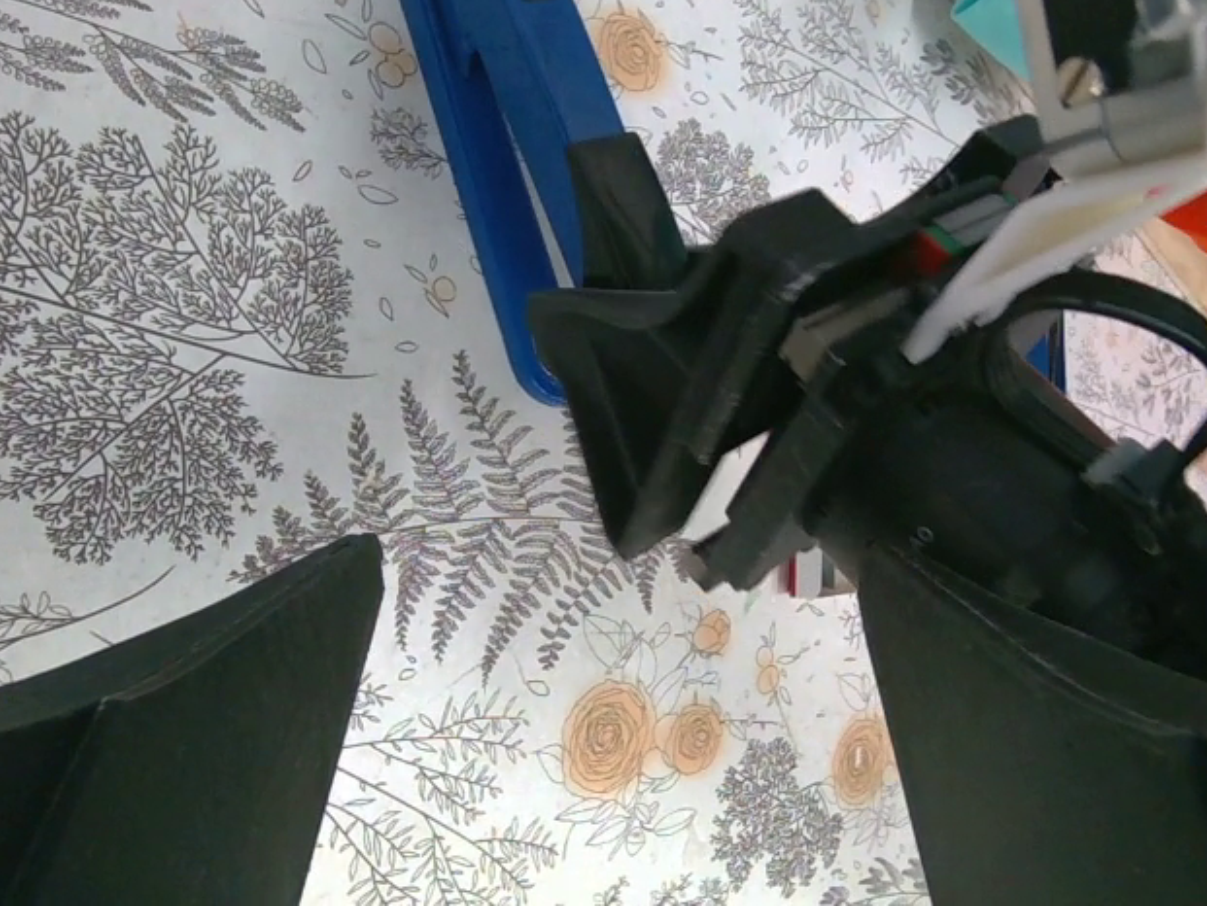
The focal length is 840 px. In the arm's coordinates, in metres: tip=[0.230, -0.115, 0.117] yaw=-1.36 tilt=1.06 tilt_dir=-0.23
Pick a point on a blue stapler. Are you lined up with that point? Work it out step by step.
Blue stapler: at (506, 55)
Where the gripper would land if it went straight down: (386, 522)
Offset right in the image ≈ 0.014 m
Offset up in the image ≈ 0.125 m
Image right, in the arm's axes = (cos(yaw), sin(yaw)) = (cos(-1.36), sin(-1.36)) = (0.209, -0.978)
Image up, in the arm's axes = (-sin(yaw), cos(yaw)) = (0.978, 0.209)
Move = offset right × image right + offset up × image up = 0.014 × (0.209, -0.978) + 0.125 × (0.978, 0.209) = (0.125, 0.012) m
Goal = tip + move = (0.230, -0.115) + (0.125, 0.012) = (0.355, -0.103) m
Distance to move = √(0.125² + 0.012²) = 0.126 m
Lined up (within 0.02 m)? 0.126 ≥ 0.02, so no
